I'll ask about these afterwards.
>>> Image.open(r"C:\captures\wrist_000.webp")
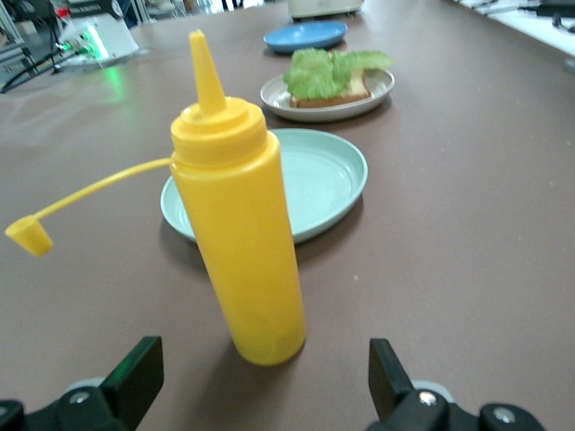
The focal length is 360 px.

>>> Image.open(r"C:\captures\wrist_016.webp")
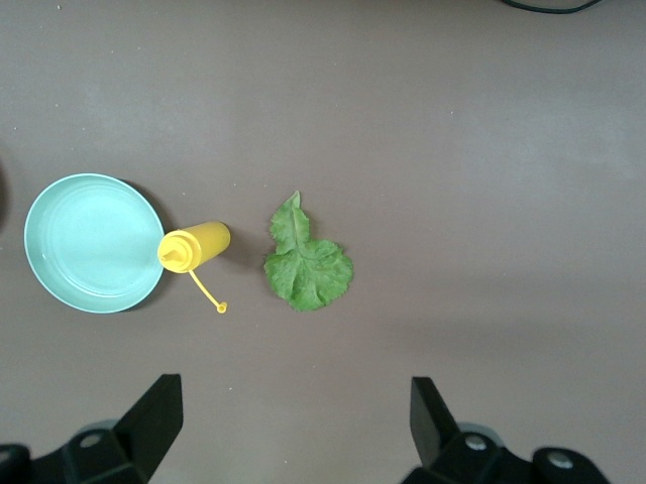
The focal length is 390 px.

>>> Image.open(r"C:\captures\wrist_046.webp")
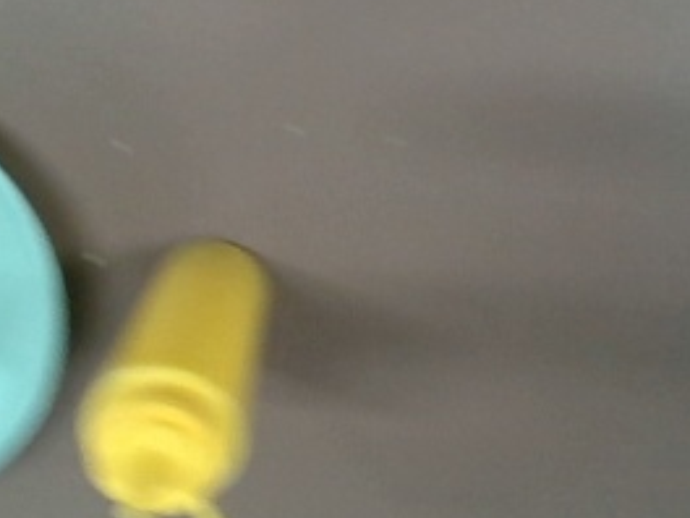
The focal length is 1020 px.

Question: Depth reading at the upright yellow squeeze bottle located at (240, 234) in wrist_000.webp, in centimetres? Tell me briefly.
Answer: 14.9 centimetres from the camera.

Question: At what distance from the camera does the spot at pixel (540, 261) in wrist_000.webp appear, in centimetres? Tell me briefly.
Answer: About 24.9 centimetres.

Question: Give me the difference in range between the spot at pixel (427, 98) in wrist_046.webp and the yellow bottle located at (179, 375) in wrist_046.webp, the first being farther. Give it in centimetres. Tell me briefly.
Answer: 10.8 centimetres, approximately.

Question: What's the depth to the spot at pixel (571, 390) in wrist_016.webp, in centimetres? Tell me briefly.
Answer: Its depth is about 59.4 centimetres.

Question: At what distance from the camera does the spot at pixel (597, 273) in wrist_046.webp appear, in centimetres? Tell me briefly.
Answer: Somewhere near 45.3 centimetres.

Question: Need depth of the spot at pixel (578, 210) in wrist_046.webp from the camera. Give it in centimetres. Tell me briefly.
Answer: Approximately 44.3 centimetres.

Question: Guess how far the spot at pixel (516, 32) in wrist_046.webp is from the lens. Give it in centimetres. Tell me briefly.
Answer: I'd say 41.7 centimetres.

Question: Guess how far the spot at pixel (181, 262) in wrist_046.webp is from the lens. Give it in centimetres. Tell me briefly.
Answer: Roughly 41.7 centimetres.

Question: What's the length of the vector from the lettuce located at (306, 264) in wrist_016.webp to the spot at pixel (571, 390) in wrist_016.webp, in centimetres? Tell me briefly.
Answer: The distance is about 45.2 centimetres.

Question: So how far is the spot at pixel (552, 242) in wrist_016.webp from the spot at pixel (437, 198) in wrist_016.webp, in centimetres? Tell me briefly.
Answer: I'd say 18.0 centimetres.

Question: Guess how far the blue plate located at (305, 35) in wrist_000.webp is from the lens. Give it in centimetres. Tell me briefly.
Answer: The depth is 85.9 centimetres.

